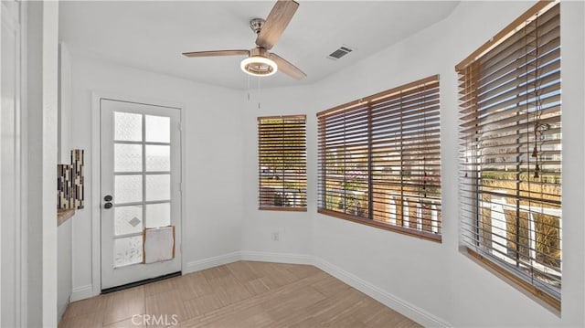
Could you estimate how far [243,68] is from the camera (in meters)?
1.93

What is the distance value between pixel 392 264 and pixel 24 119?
2687 mm

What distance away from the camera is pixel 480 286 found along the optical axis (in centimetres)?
157

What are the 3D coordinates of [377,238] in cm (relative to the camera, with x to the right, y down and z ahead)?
(85, 74, 252)

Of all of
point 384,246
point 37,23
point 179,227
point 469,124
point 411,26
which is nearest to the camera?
point 37,23

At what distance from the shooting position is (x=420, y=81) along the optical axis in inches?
83.0

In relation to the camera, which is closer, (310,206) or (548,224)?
(548,224)

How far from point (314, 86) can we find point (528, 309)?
291cm

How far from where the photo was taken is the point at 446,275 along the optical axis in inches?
76.3

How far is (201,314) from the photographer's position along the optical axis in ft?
7.61

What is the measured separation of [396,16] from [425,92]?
2.11 feet

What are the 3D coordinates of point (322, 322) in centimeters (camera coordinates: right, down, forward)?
(26, 138, 219)

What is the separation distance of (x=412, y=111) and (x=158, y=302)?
9.91ft

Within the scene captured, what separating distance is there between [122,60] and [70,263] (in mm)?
2109

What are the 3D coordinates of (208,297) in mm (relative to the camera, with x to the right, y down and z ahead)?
(-868, 1384, 2619)

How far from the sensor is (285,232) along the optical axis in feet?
11.5

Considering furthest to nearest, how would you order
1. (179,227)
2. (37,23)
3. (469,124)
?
(179,227) → (469,124) → (37,23)

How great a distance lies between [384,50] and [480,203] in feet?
5.27

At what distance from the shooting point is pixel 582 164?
93cm

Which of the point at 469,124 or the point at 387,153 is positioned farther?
the point at 387,153

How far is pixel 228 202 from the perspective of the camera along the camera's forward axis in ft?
11.6

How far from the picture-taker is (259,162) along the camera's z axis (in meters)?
3.59
